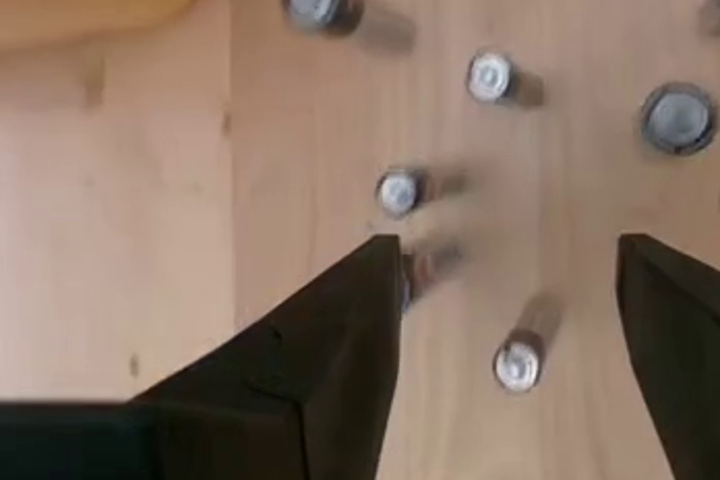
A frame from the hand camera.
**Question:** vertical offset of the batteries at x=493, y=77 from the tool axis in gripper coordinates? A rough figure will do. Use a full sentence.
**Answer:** The TCP, moving up or down in the gripper's frame to center on the batteries at x=493, y=77, needs to go 2 cm up.

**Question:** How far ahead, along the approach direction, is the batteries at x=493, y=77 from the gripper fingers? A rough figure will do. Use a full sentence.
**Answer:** The gripper's remaining advance to be level with the batteries at x=493, y=77 is 4 cm.

